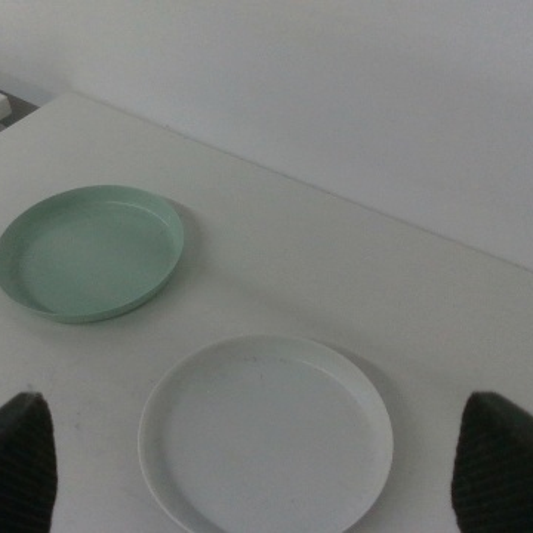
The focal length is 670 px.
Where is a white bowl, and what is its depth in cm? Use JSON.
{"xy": [267, 437], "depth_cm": 51.8}
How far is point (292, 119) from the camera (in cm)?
69.3
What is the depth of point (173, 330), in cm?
59.8
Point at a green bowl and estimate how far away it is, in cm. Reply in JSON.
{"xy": [89, 252], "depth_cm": 66.4}
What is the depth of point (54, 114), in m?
0.840
